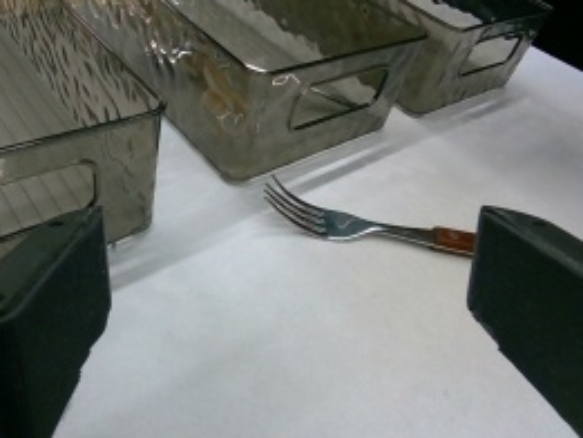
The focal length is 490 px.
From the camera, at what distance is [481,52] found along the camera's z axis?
0.39 m

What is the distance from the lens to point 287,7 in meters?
0.41

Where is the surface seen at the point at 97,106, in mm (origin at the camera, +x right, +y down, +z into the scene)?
(-108, -62, 258)

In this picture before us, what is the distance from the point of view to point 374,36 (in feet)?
1.17

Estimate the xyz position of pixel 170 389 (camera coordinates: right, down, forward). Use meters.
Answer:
(-0.049, 0.069, 0.196)

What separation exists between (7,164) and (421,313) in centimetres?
20.3

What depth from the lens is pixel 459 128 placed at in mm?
402

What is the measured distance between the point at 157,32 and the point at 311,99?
0.370 feet

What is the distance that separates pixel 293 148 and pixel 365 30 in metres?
0.12

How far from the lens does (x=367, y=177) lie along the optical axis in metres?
0.33

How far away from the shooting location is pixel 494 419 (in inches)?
8.85

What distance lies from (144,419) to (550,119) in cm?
42.9

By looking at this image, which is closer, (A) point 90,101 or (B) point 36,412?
(B) point 36,412

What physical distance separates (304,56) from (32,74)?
0.22 meters

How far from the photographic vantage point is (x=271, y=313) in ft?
0.77

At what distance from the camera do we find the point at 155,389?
0.636ft

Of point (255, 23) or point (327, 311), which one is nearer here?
point (327, 311)

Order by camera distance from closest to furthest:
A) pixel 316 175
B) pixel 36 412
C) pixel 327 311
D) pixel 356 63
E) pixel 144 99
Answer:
pixel 36 412 < pixel 144 99 < pixel 327 311 < pixel 356 63 < pixel 316 175

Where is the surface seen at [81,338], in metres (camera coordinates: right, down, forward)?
(-0.036, 0.021, 0.081)

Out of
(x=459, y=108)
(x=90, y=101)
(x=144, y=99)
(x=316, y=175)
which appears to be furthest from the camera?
(x=459, y=108)

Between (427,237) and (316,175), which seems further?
(316,175)

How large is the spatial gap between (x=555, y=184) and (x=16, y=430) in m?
0.40

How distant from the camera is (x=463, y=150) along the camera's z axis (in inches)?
14.95
